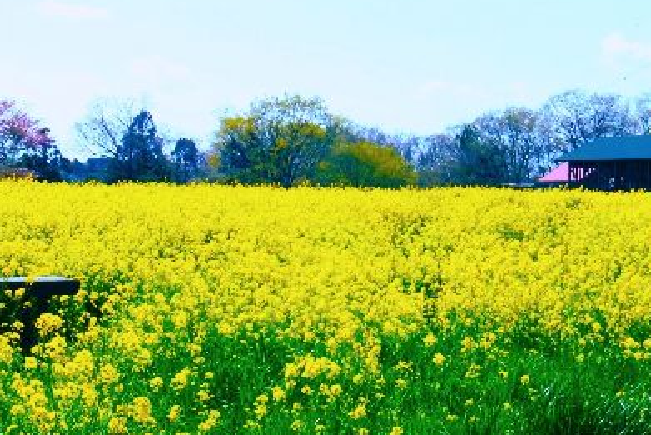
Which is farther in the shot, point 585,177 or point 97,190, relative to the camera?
point 585,177

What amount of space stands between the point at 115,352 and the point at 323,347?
193 cm

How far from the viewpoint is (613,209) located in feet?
76.3

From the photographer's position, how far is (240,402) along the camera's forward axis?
772cm

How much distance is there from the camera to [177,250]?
15819mm

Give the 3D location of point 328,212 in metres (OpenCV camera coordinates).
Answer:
(0.08, -0.11, 21.57)

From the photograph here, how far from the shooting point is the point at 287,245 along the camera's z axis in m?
16.0

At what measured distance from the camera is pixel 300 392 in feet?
26.0

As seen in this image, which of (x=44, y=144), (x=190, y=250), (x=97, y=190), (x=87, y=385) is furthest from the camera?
(x=44, y=144)

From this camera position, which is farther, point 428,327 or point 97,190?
point 97,190

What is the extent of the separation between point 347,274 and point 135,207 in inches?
380

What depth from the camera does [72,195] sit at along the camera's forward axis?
77.9 feet

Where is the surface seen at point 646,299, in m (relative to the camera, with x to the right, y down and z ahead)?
(3.70, 0.94, 11.08)

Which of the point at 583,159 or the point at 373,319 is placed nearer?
the point at 373,319

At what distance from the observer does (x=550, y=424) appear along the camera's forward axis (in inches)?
205

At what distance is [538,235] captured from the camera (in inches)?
731

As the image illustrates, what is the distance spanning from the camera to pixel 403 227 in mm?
20159

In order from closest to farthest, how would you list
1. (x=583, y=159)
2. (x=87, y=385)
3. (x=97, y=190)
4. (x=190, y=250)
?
(x=87, y=385) < (x=190, y=250) < (x=97, y=190) < (x=583, y=159)

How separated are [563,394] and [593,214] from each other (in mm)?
17039

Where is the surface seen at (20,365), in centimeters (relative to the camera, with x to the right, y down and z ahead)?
(-275, 133, 885)

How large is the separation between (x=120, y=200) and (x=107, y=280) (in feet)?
32.9

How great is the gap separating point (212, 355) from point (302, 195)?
59.6ft

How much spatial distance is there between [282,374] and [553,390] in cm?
302
